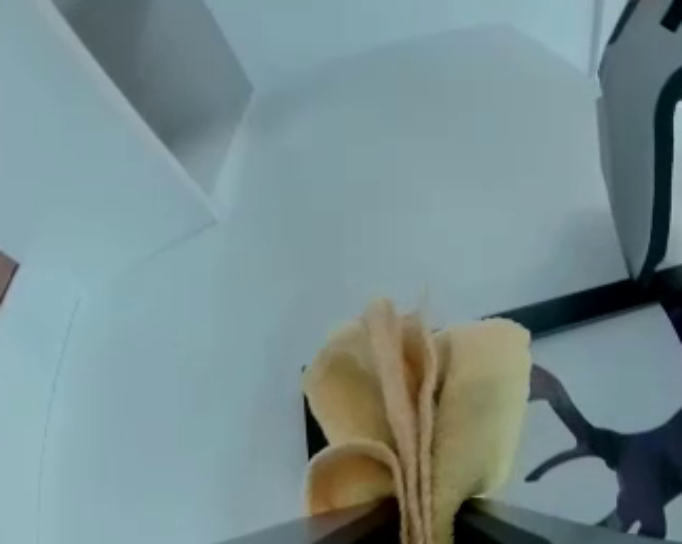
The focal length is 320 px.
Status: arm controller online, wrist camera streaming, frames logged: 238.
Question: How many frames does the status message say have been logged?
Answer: The status message says 238 frames have been logged.

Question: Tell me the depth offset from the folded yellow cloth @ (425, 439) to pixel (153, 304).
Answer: Something like 16.4 cm.

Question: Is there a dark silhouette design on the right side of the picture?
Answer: Yes, there is.

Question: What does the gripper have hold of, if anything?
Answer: A folded yellow cloth.

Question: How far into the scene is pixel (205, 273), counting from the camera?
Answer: I'd say 24.2 cm.

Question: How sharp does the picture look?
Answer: It looks somewhat soft and blurry, with a cool bluish tint.

